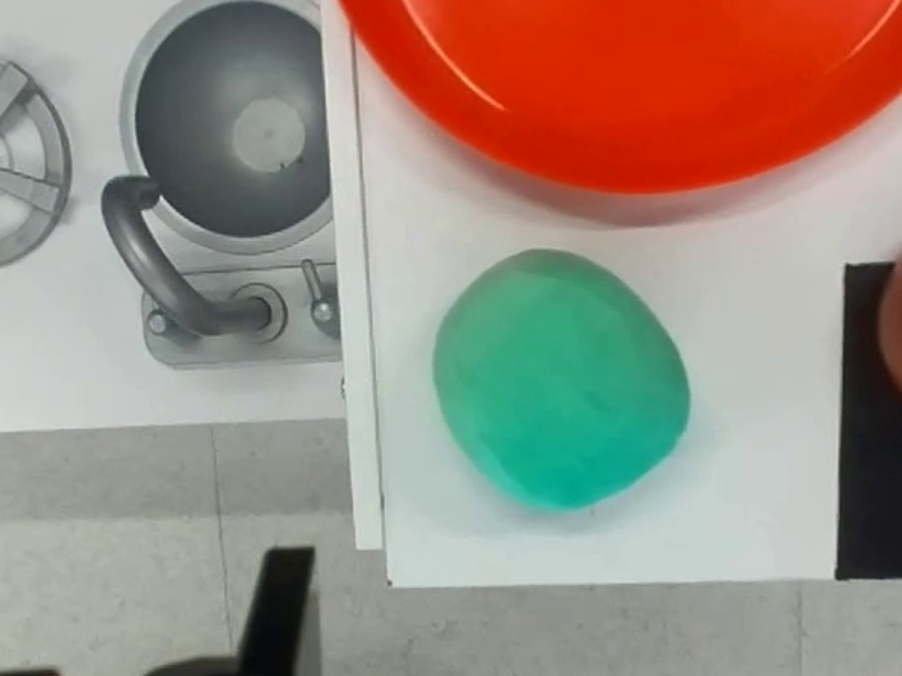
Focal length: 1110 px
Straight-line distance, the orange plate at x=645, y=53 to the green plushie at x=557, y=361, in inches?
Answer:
3.8 in
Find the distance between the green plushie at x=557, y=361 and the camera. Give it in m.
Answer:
0.265 m
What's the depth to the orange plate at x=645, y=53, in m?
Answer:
0.299 m
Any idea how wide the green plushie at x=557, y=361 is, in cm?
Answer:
5.6 cm
